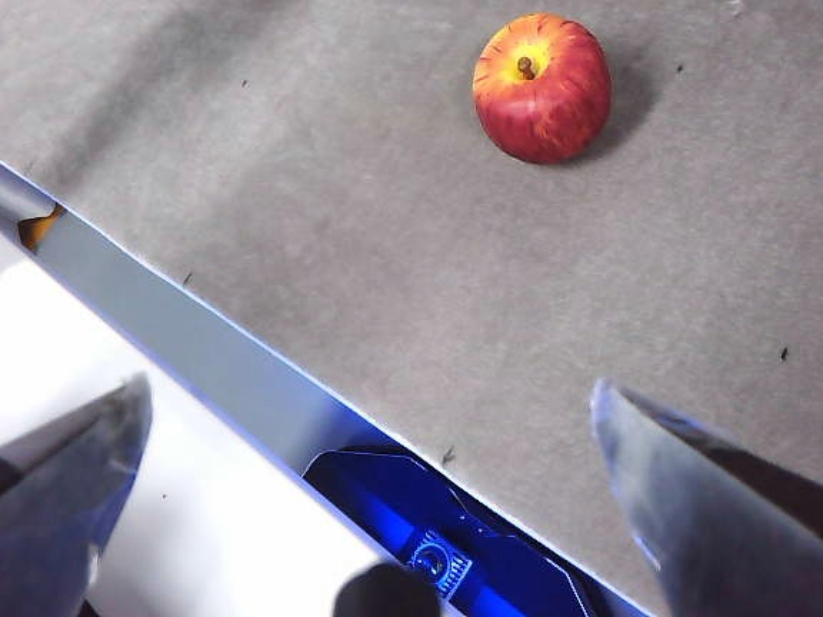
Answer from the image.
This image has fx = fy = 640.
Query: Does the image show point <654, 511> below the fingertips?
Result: Yes.
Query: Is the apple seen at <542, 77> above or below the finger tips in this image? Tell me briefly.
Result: The apple seen at <542, 77> appears above the finger tips in the image.
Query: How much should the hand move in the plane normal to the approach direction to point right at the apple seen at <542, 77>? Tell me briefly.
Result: Go 8.3 cm to the right and 4.6 cm up.
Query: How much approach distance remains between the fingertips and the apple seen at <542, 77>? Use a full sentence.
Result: The remaining forward travel before the fingers are even with the apple seen at <542, 77> is 22.0 cm.
